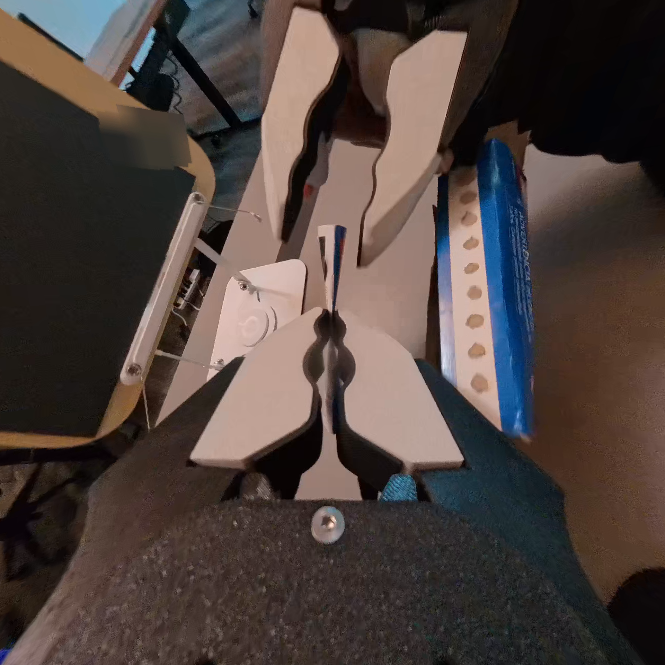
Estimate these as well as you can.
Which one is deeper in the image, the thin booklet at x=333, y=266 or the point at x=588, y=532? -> the point at x=588, y=532
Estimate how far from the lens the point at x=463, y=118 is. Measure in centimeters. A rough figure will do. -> 11 centimeters
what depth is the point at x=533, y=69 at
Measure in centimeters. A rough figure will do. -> 16 centimeters
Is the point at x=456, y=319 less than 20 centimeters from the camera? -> yes
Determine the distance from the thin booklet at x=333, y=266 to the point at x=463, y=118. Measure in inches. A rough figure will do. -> 3 inches
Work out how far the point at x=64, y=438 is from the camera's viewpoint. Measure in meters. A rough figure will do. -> 0.24 meters
